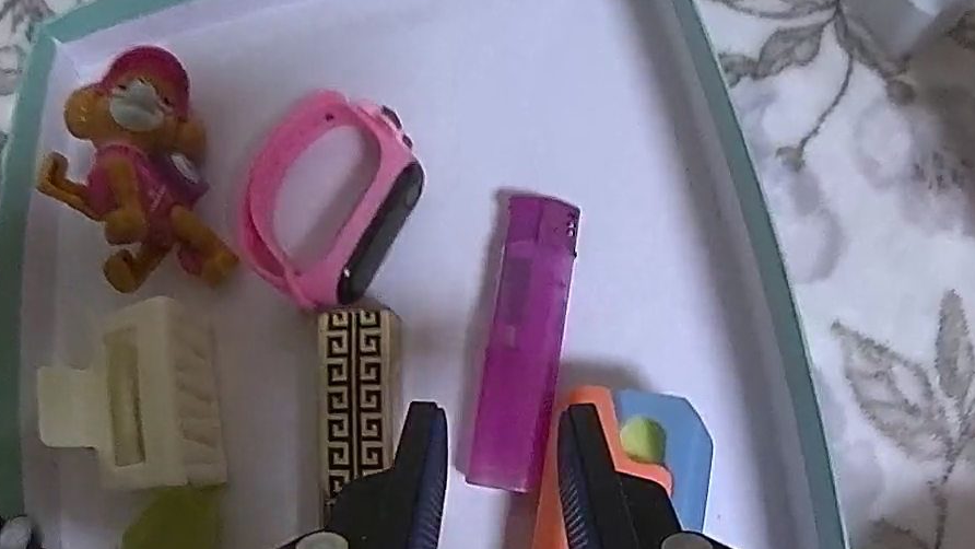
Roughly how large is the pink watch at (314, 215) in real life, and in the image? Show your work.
Physical size ≈ 6.1 cm
Edge pixels: (274, 286), (378, 105)
Size in the image = √((378 - 274)² + (286 - 105)²) = 209 px
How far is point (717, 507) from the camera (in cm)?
16.5
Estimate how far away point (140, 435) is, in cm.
15.5
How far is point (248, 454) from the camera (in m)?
0.18
